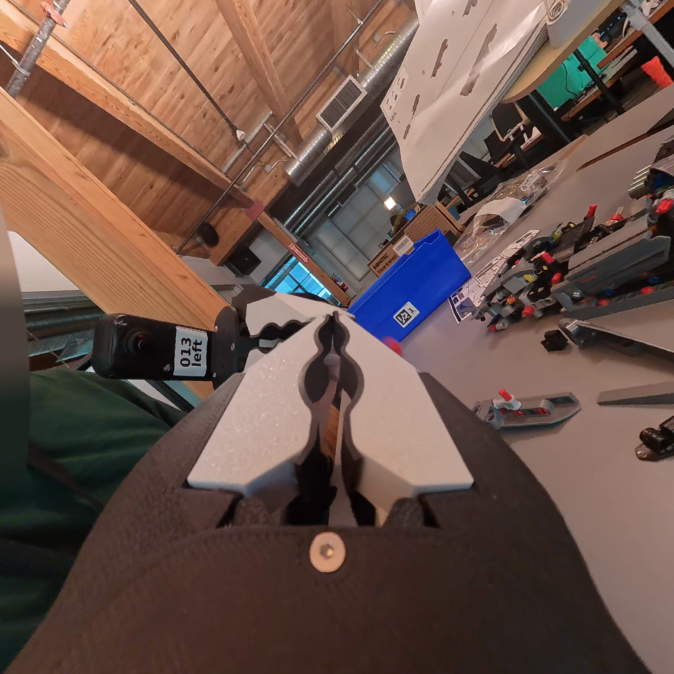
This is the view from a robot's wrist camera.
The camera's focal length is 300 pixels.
From the viewpoint of this photo, point <141, 20> is 2.33 m away.
Measured from the camera, point <664, 410> is 0.14 m away.
From the look of it, point <269, 30> is 3.29 m from the camera.
The camera sees point <94, 272> at a depth of 0.70 m.
Checking point <617, 25> against point <238, 184>, the farther from the camera turns out to be point <238, 184>.
From where the picture was taken, point <496, 155> is about 2.79 m away.
